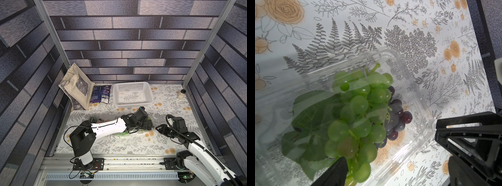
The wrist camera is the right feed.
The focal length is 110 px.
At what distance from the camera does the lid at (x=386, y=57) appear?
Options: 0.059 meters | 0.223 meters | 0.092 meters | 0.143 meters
0.223 meters
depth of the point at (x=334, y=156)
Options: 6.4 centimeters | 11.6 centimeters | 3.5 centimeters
11.6 centimeters
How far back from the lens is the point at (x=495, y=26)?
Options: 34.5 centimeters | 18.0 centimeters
34.5 centimeters
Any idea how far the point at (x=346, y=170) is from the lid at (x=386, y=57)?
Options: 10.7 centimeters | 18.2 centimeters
18.2 centimeters
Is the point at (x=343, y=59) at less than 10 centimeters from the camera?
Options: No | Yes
No
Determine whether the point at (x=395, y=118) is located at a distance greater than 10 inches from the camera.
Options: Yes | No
No
